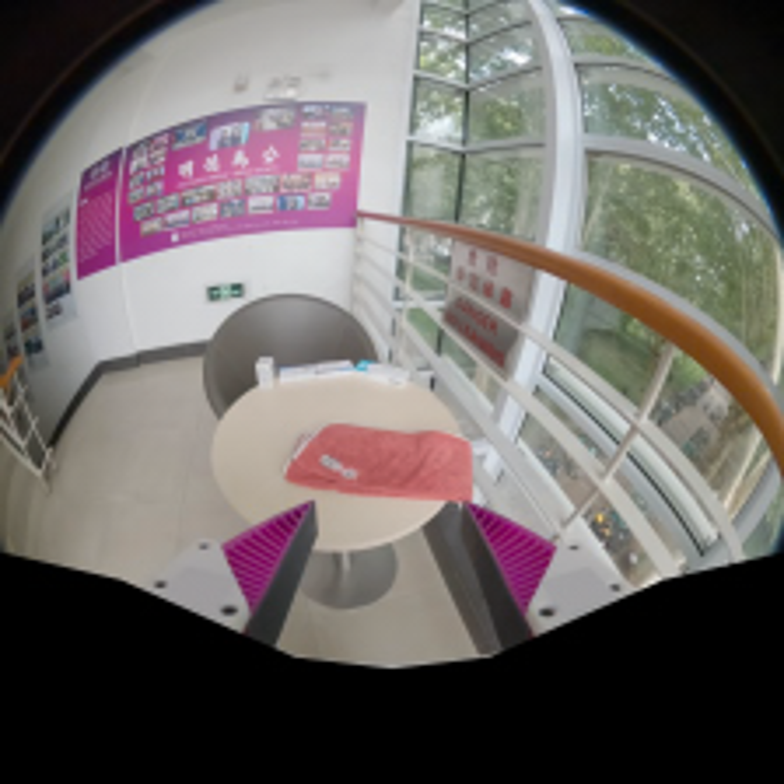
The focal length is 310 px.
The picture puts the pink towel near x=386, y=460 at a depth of 0.617 metres.
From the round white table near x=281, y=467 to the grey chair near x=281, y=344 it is 0.946 metres.
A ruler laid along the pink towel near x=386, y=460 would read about 0.362 metres.
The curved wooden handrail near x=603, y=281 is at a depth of 0.409 metres.
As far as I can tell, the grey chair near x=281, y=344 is 1.406 metres from the camera.
